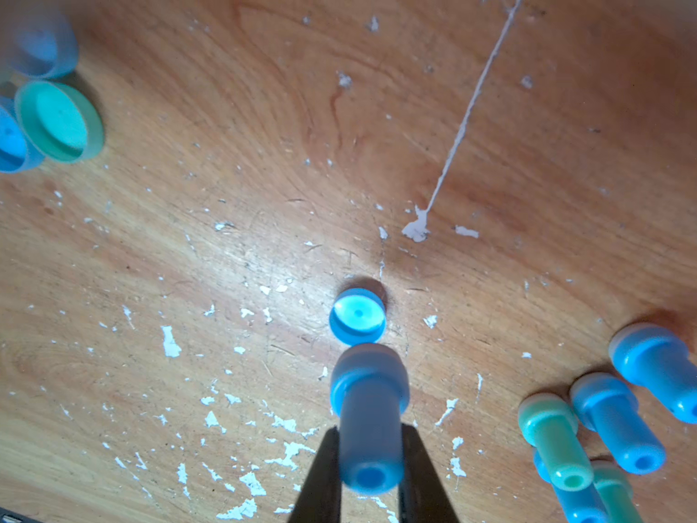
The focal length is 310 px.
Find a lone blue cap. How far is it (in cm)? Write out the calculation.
Location: (358, 318)
Endpoints: (328, 321), (385, 312)
Span in the image = √((385 − 328)² + (321 − 312)²) = 58 px
Actual span ≈ 2.6 cm
Distance from the camera = focal length × actual span / span in the image = 310 × 2.6 / 58 = 13.9 cm
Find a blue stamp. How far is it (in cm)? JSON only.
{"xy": [368, 382], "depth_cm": 9.3}
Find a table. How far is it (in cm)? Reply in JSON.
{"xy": [583, 143], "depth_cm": 11.2}
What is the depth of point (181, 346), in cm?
16.4
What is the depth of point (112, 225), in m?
0.138
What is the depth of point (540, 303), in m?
0.139
